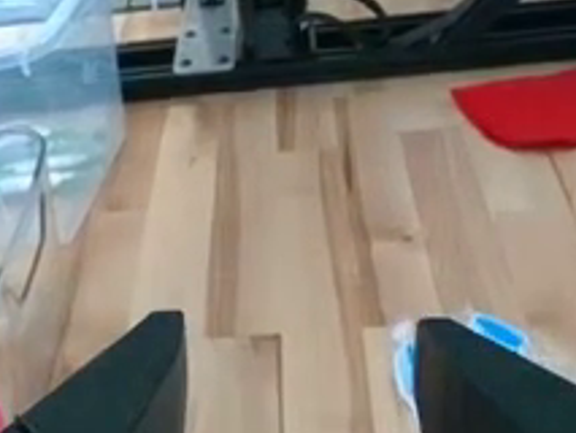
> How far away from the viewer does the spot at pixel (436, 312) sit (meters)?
0.488 m.
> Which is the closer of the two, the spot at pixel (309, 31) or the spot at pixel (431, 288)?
The spot at pixel (431, 288).
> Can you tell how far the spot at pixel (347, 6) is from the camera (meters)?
0.777 m.
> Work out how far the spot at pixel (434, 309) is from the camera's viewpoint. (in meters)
0.490 m.
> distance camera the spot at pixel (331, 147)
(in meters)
0.627 m.
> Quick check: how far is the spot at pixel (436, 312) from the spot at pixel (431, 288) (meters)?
0.021 m.
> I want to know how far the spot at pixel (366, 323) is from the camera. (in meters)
0.486 m.
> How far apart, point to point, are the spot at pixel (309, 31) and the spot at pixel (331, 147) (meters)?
0.142 m.
